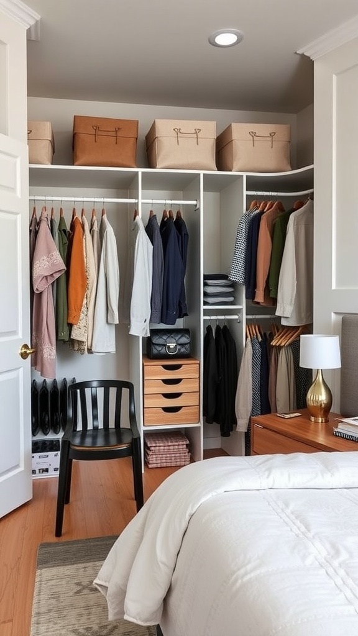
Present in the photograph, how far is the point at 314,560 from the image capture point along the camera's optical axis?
1008mm

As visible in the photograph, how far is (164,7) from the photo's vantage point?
8.73 feet

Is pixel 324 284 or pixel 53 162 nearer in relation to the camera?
pixel 324 284

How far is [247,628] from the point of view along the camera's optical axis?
0.91 metres

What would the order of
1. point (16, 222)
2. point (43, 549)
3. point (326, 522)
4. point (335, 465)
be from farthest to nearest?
point (16, 222)
point (43, 549)
point (335, 465)
point (326, 522)

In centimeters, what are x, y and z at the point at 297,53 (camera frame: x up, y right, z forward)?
(161, 72, 317)

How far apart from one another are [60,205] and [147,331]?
1.23m

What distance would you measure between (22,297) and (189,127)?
159 centimetres

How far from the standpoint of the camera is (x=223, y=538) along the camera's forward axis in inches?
45.3

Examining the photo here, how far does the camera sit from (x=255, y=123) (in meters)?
4.09

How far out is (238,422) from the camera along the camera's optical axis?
358 centimetres

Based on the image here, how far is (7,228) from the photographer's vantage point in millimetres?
2771

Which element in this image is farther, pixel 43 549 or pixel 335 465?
pixel 43 549

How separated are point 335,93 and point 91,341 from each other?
209 centimetres

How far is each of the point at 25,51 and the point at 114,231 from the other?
1.44 m

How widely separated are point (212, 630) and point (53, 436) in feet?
9.74

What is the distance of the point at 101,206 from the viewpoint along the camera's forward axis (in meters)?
3.97

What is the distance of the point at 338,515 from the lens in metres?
1.24

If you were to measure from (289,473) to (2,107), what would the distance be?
242cm

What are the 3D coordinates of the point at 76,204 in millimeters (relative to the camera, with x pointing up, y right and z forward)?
(850, -767, 3887)

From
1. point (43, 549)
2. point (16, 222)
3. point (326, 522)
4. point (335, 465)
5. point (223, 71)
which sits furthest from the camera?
point (223, 71)

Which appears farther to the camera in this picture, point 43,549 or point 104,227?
point 104,227

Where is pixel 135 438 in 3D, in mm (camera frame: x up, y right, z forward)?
(-628, -226, 2725)
